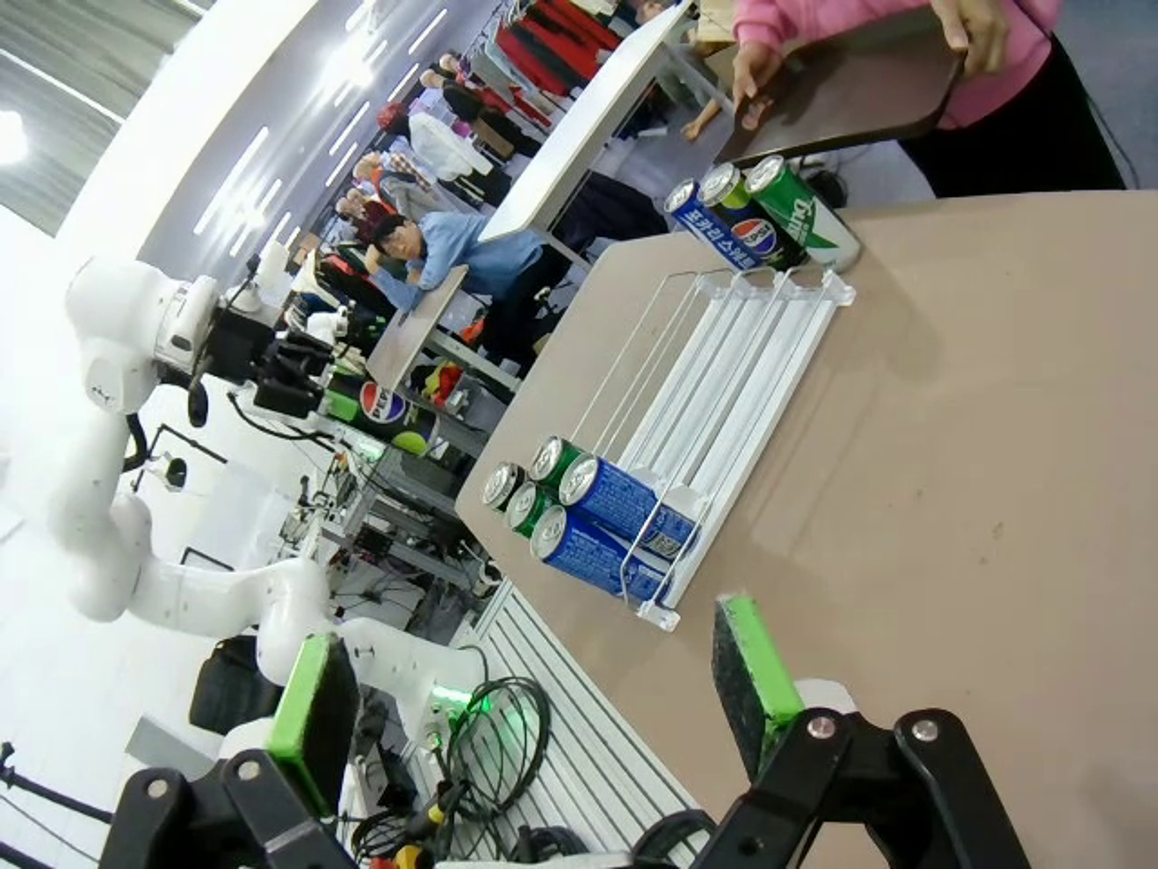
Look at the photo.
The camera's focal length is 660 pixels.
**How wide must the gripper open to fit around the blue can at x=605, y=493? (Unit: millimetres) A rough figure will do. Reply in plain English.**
Width-wise, the blue can at x=605, y=493 comes in at 50 millimeters.

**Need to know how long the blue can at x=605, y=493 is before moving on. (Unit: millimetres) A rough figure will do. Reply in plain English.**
The object referred to as the blue can at x=605, y=493 is roughly 129 millimeters long.

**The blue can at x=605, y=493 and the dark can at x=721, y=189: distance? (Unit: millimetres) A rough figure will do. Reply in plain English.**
In the real scene, the blue can at x=605, y=493 and the dark can at x=721, y=189 are separated by 349 millimeters, point to point.

